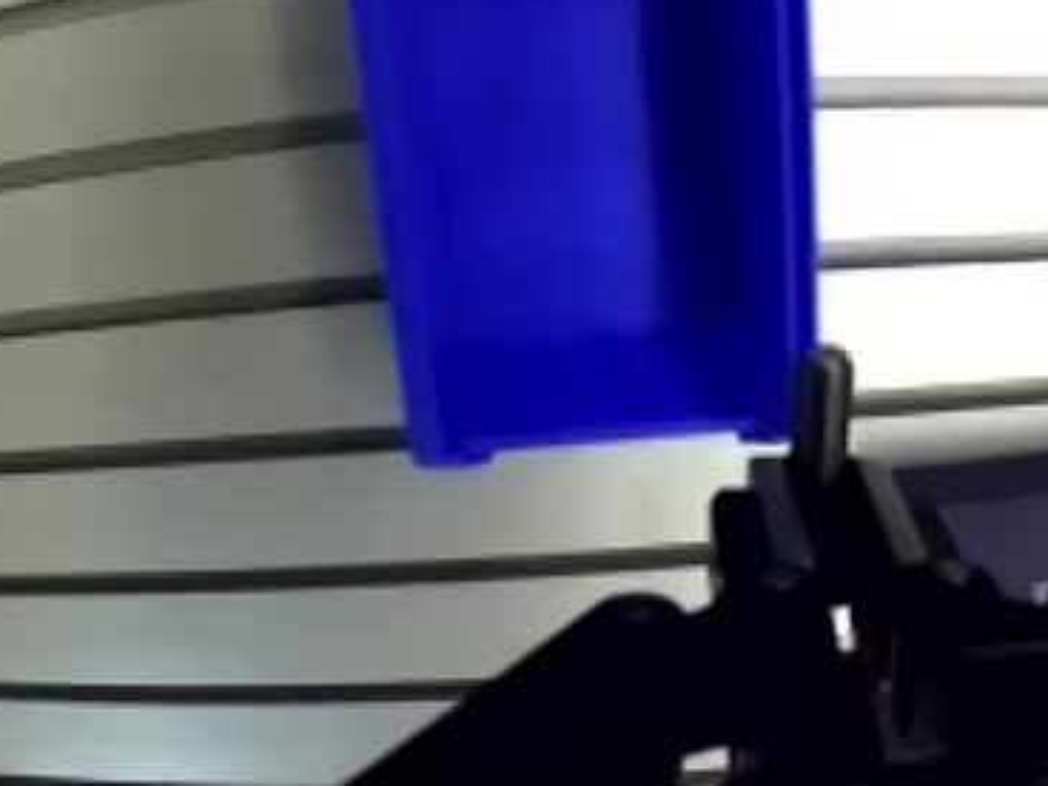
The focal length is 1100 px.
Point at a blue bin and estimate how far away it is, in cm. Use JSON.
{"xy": [579, 21], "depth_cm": 29.9}
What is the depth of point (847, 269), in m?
0.33
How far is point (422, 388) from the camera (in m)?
0.26
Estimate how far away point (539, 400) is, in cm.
31.7
